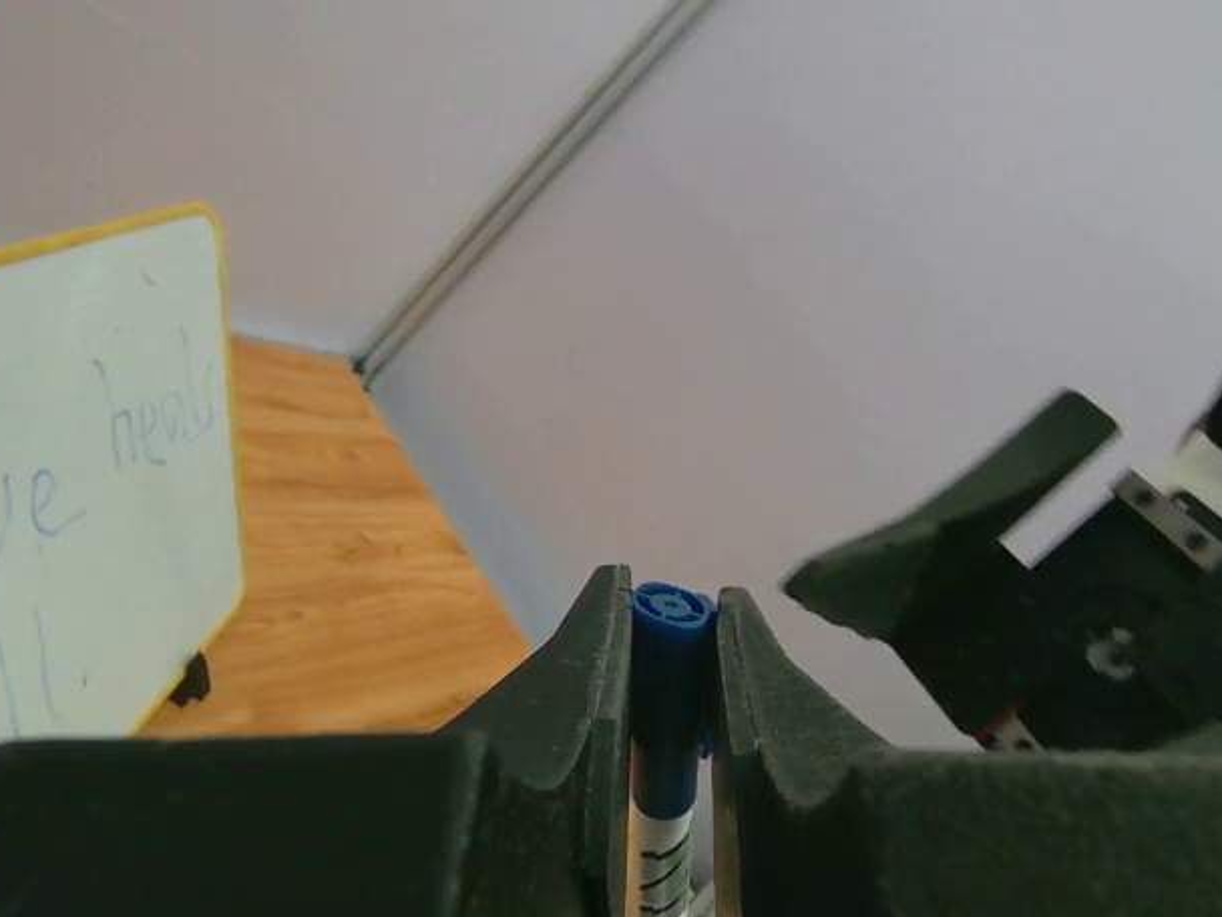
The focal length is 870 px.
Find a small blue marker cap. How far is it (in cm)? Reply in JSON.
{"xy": [674, 614], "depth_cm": 12.4}
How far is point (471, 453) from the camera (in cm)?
103.4
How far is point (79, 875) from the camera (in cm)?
3.0
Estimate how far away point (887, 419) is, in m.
0.83
